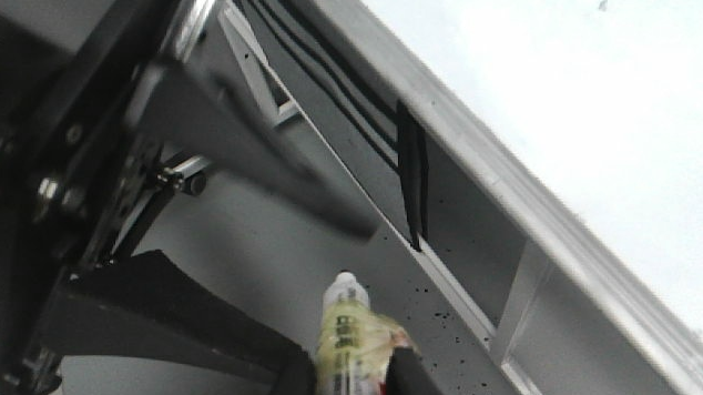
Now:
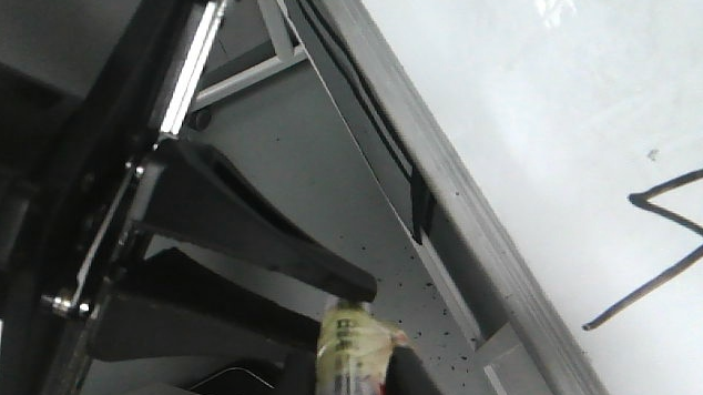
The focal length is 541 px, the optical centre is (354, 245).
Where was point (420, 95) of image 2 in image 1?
[387, 26]
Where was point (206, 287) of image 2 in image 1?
moved
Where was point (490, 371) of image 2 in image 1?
[507, 368]
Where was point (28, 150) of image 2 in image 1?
moved
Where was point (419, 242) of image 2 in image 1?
[418, 249]
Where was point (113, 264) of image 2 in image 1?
moved
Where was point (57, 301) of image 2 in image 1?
moved
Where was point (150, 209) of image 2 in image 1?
moved
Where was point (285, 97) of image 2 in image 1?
hidden
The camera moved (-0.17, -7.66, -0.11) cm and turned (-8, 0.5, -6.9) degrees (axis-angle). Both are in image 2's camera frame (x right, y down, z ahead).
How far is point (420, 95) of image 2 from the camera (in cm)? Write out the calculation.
Match in image 1: (387, 26)
Lens distortion: small
With the camera's turn undone = (387, 26) rotated by (8, -0.5, 6.9) degrees = (417, -62)
Shift in y = -62 − 95 = -157 px
Pixels from centre = -62 − 245 = -307 px
Depth = (focal length × move down − pixels from centre × move ahead) / shift = (541 × (-7.66) − (-307) × (-0.11)) / (-157) = (-4144.06 − 33.77) / (-157) = -4177.83 / (-157) = 26.6 cm
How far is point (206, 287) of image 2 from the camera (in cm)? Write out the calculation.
Match in image 1: it moved, so can't triangulate
Depth by eye ≈ 16.9 cm
